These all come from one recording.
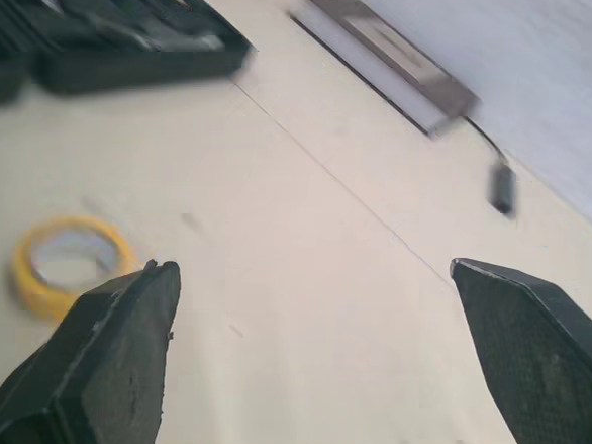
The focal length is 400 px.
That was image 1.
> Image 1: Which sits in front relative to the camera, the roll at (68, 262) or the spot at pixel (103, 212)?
The roll at (68, 262).
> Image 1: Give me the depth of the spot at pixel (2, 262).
~0.168 metres.
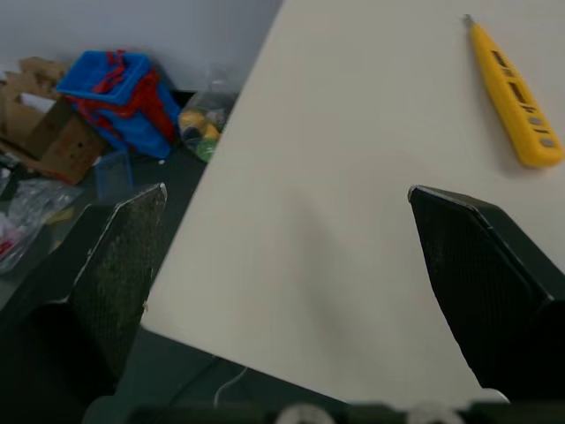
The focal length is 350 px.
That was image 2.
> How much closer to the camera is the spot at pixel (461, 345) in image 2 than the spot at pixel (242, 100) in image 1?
0.278 metres.
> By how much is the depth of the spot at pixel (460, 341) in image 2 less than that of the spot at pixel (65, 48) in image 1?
0.176 metres.
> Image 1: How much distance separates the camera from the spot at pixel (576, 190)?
~0.581 metres.
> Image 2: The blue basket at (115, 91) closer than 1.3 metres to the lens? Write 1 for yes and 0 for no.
1
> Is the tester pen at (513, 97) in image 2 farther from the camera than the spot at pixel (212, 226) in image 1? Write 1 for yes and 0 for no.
0
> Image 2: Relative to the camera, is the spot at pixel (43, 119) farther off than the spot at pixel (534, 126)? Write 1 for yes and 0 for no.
1
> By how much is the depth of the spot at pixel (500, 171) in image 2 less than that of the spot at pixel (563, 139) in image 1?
0.391 metres.
